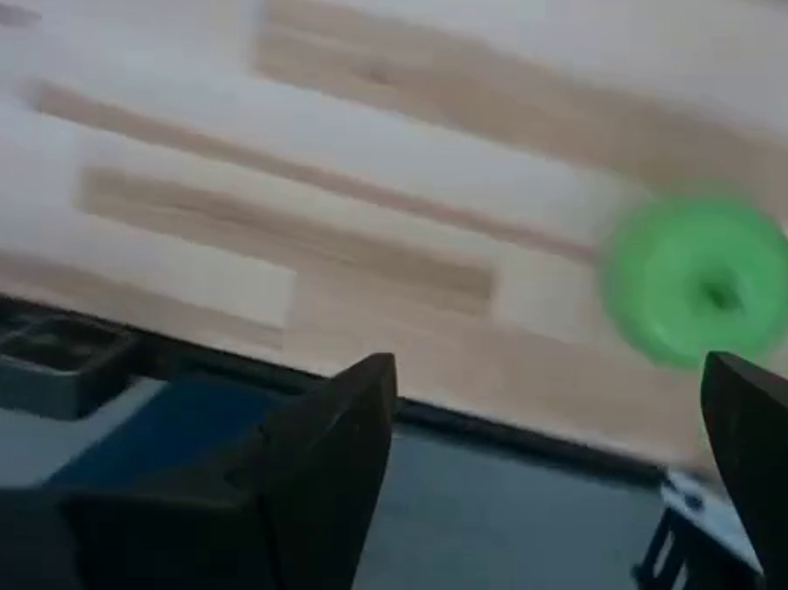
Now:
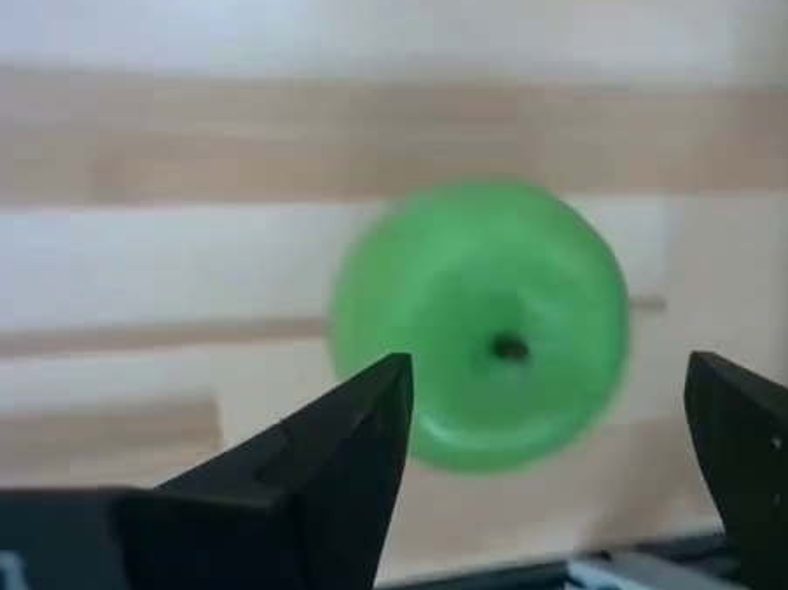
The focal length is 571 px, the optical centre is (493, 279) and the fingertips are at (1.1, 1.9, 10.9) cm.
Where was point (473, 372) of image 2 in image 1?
[691, 307]
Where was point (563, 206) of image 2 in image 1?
[774, 224]
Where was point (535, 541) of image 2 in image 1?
[656, 444]
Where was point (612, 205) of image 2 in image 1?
out of view
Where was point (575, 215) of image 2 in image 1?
[781, 232]
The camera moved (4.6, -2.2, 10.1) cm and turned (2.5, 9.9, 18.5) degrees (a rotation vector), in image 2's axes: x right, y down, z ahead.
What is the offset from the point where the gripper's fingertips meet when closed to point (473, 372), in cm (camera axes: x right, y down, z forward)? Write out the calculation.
Match in image 1: (691, 307)
Lens distortion: small
Corrected for the turn = (691, 307) rotated by (-2.5, -9.9, -18.5) degrees = (590, 284)
Parallax in x = 590 - 473 = 117 px
Pixels from centre = 590 - 493 = 97 px
Depth = (focal length · move right - pixels from centre · move ahead) / parallax = (571 · 4.6 - 97 · 10.1) / 117 = (2626.6 - 979.7) / 117 = 1646.9 / 117 = 14.1 cm
Right of the camera = (x - centre x) · depth / focal length = (473 - 493) · 14.1 / 571 = -0.5 cm
Down from the camera = (y - centre y) · depth / focal length = (372 - 279) · 14.1 / 571 = 2.3 cm
From the fingertips = (right, down, depth) - fingertips = (-0.5, 2.3, 14.1) - (1.1, 1.9, 10.9) = (-1.6, 0.4, 3.2) cm
Would closing now pinch that exact spot? no
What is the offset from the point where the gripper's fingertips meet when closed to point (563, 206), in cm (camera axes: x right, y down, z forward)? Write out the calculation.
Match in image 1: (774, 224)
Lens distortion: small
Corrected for the turn = (774, 224) rotated by (-2.5, -9.9, -18.5) degrees = (635, 186)
Parallax in x = 635 - 563 = 72 px
Pixels from centre = 635 - 493 = 142 px
Depth = (focal length · move right - pixels from centre · move ahead) / parallax = (571 · 4.6 - 142 · 10.1) / 72 = (2626.6 - 1434.2) / 72 = 1192.4 / 72 = 16.6 cm
Right of the camera = (x - centre x) · depth / focal length = (563 - 493) · 16.6 / 571 = 2.0 cm
Down from the camera = (y - centre y) · depth / focal length = (206 - 279) · 16.6 / 571 = -2.1 cm
From the fingertips = (right, down, depth) - fingertips = (2.0, -2.1, 16.6) - (1.1, 1.9, 10.9) = (0.9, -4.0, 5.7) cm
Would closing now pinch that exact spot? no
